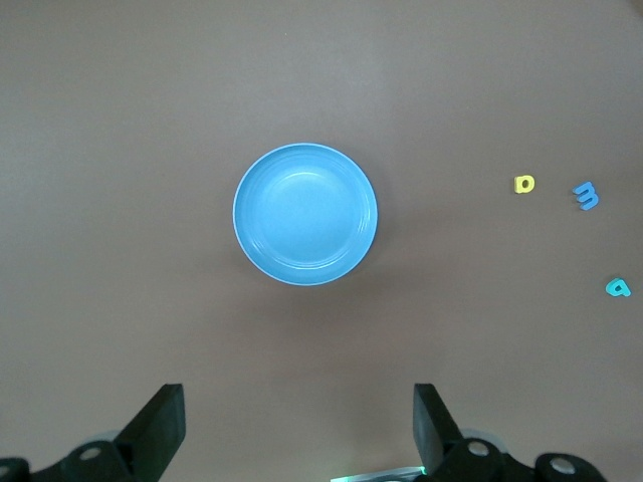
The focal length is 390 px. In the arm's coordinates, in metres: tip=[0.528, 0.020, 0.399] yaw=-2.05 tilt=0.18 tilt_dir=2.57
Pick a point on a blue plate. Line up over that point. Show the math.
Blue plate: at (306, 213)
Where the gripper would land: (321, 215)
Gap right in the image ≈ -0.020 m
Gap up in the image ≈ 0.004 m
Image right, in the arm's axes = (cos(yaw), sin(yaw)) = (cos(-2.05), sin(-2.05)) = (-0.461, -0.887)
Image up, in the arm's axes = (-sin(yaw), cos(yaw)) = (0.887, -0.461)
Move = gap right × image right + gap up × image up = -0.020 × (-0.461, -0.887) + 0.004 × (0.887, -0.461) = (0.013, 0.016) m
New position = tip + move = (0.528, 0.020) + (0.013, 0.016) = (0.541, 0.036) m
Length of the move = √(0.013² + 0.016²) = 0.021 m
Lined up before moving (within 0.02 m)? 0.021 ≥ 0.02, so no
